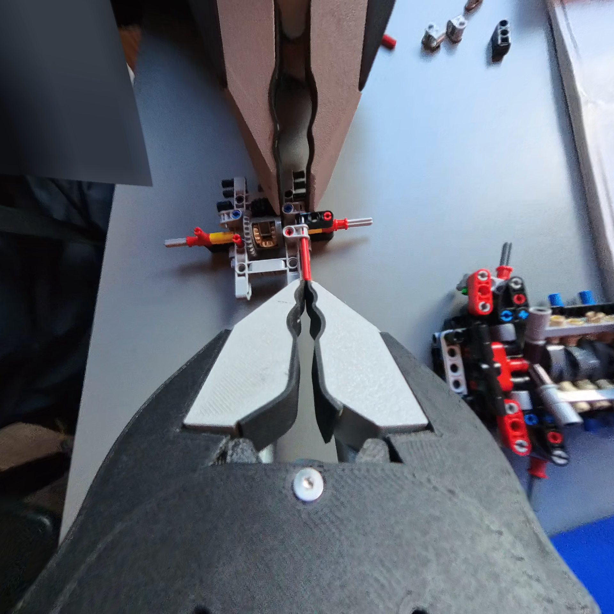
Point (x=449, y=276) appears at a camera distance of 161 millimeters.
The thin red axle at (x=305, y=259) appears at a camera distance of 150 millimeters.
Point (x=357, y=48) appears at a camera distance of 118 millimeters.
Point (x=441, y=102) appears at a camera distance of 185 millimeters.
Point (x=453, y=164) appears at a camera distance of 175 millimeters.
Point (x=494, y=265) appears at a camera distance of 159 millimeters.
